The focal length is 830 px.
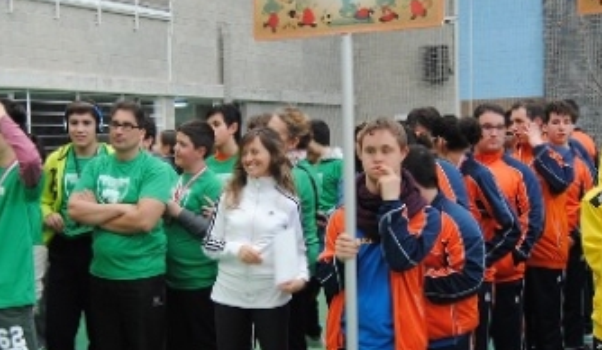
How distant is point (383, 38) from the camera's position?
18.0 meters

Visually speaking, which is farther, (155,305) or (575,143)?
(575,143)

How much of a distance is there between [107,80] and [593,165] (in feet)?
28.4

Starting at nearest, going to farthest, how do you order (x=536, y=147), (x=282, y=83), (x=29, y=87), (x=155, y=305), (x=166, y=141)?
(x=155, y=305)
(x=536, y=147)
(x=166, y=141)
(x=29, y=87)
(x=282, y=83)

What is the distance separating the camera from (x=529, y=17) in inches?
640

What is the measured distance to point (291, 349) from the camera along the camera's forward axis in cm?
452

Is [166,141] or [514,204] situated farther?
[166,141]

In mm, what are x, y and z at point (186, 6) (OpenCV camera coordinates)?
(-2073, -3048, 14769)

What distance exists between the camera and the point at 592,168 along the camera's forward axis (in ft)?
18.6

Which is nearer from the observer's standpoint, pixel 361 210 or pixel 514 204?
pixel 361 210

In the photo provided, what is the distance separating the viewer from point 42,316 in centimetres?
533

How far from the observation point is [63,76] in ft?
39.2

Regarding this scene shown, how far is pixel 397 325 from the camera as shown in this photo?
2.99 m

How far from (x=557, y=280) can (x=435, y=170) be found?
7.18 feet

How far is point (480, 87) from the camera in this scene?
55.2ft

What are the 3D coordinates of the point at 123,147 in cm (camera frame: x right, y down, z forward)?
(-92, -14, 422)

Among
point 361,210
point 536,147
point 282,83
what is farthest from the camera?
point 282,83

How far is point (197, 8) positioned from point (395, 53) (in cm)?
499

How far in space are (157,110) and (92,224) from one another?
10328 mm

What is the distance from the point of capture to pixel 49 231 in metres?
4.70

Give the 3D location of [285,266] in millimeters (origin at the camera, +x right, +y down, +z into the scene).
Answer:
(-73, 418, 3824)

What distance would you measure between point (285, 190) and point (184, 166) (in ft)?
2.97

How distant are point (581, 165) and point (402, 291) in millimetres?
2692
